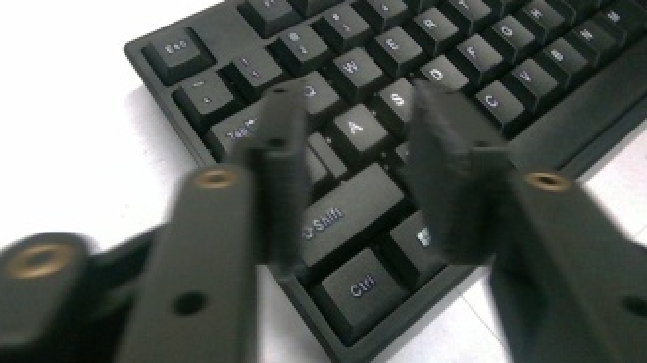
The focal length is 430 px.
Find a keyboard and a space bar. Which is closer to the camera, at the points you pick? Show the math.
Keyboard: pixel (561, 18), depth ≈ 16.7 cm
Space bar: pixel (555, 138), depth ≈ 14.3 cm
Depths: 14.3 < 16.7
Answer: space bar
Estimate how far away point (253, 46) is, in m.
0.149
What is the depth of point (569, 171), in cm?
14.2
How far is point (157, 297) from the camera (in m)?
0.055
